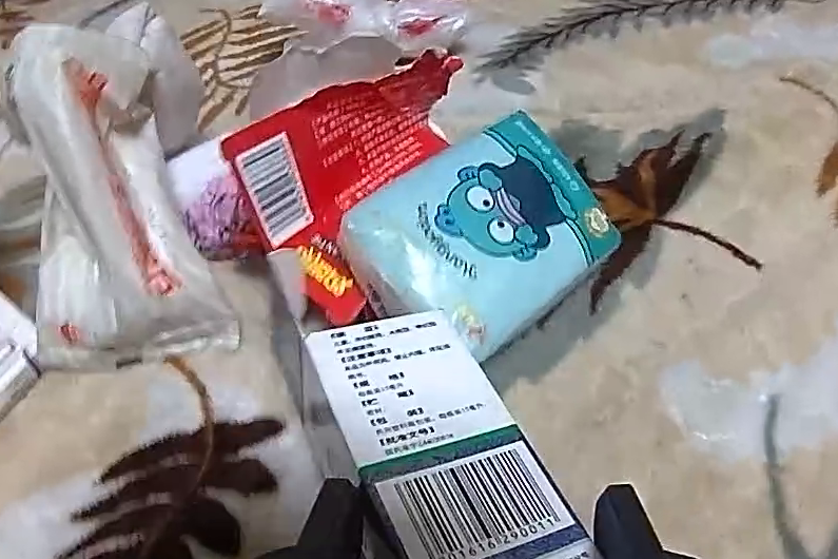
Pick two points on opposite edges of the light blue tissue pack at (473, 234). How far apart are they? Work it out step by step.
True span ≈ 5.5 cm
Opposite edges: (421, 163), (536, 320)
Apparent span = sqrt((536 - 421)^2 + (320 - 163)^2) = 195 px
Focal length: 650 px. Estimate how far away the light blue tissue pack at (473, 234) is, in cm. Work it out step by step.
Depth = focal length * true span / apparent span = 650 * 5.5 / 195 = 18.3 cm
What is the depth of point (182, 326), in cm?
19.2
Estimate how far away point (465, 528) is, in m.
0.11
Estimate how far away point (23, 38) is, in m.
0.16
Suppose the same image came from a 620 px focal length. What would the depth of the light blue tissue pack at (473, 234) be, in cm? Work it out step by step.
Depth = focal length * true span / apparent span = 620 * 5.5 / 195 = 17.5 cm
